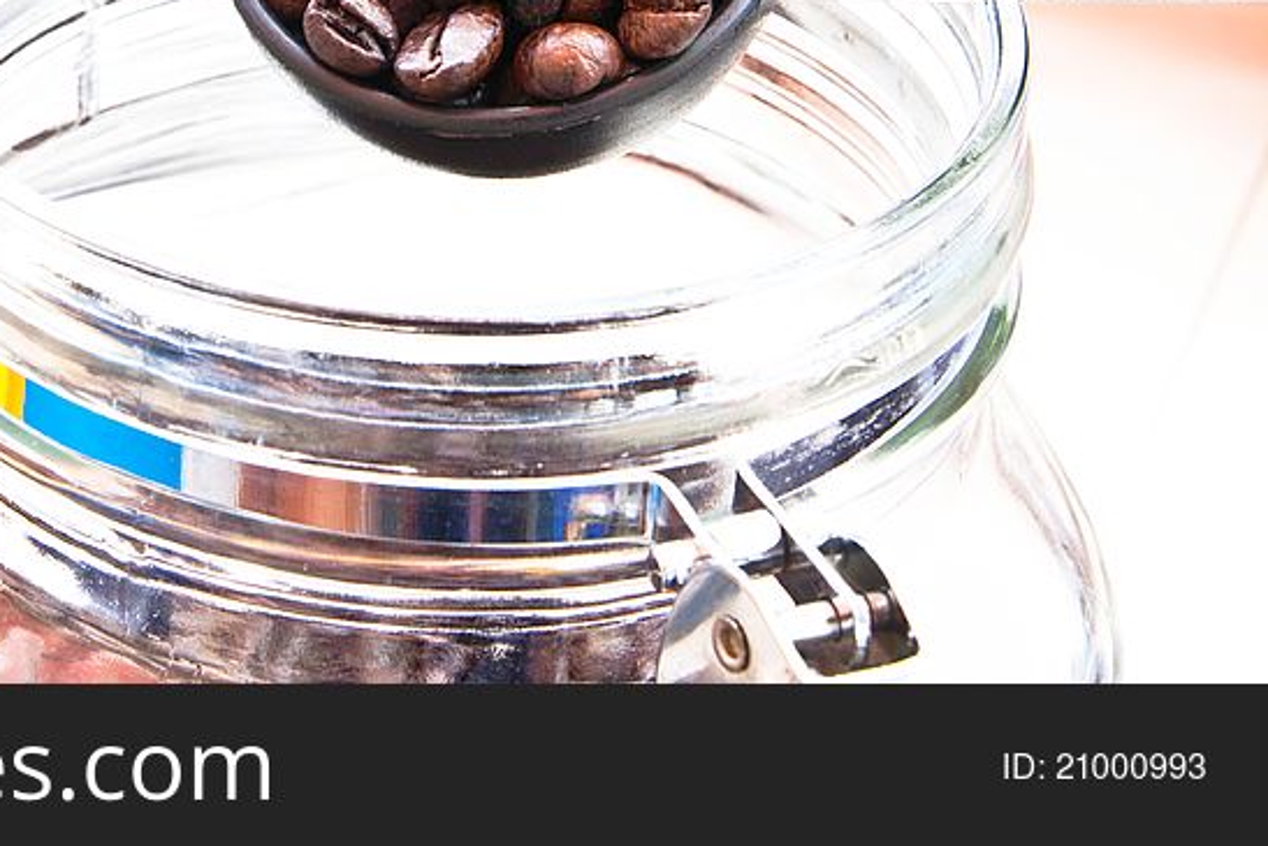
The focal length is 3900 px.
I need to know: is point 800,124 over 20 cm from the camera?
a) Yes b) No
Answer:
a) Yes
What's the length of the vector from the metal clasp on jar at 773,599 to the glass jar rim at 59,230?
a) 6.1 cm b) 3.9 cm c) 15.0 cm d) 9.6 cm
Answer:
a) 6.1 cm
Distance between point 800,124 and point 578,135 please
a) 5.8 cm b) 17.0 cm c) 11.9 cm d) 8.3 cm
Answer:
a) 5.8 cm
